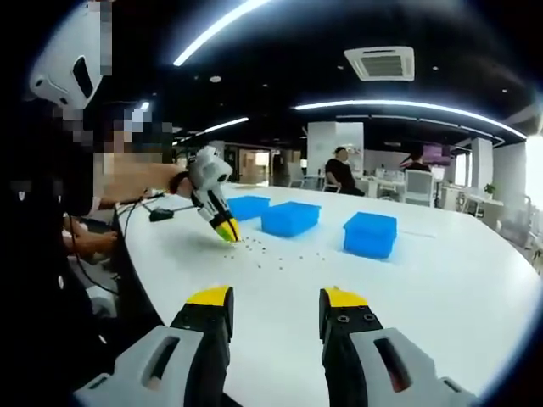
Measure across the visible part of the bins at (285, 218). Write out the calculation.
Real span: about 16.4 cm
Edges: (261, 215), (316, 223)
Apparent span = sqrt((316 - 261)^2 + (223 - 215)^2) = 56 px
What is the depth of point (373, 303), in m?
0.194
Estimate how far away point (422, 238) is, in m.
0.387
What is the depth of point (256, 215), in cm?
61.8
